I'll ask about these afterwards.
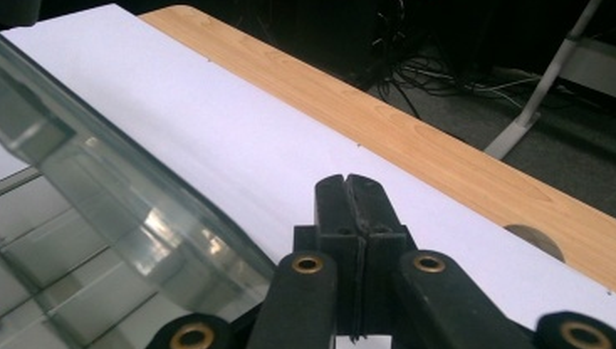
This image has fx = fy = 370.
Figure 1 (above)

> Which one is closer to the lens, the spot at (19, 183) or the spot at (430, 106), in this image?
spot at (19, 183)
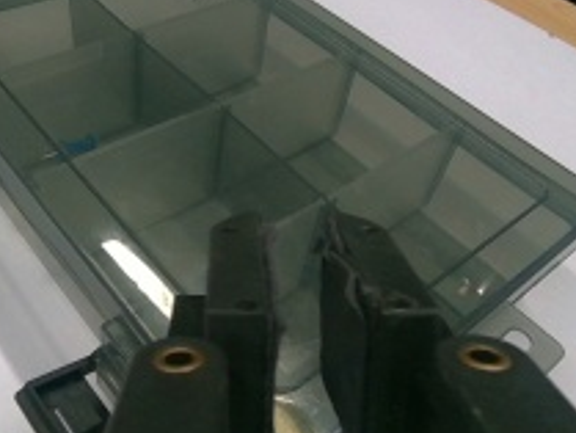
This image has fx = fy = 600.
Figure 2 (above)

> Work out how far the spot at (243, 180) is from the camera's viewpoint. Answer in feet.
0.6
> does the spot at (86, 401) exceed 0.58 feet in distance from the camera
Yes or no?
no
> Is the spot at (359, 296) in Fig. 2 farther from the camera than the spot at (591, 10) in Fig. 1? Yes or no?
no
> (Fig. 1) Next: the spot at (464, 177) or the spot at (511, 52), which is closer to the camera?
spot at (464, 177)
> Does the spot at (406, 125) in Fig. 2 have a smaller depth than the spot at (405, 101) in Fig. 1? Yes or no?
yes
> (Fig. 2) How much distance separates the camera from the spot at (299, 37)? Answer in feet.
0.8
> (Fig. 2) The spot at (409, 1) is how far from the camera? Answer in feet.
1.1
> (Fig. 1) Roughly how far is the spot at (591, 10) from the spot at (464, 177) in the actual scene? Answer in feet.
3.9
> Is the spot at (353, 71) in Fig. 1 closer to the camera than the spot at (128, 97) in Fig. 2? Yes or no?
no
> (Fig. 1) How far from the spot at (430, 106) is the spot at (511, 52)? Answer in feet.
1.6
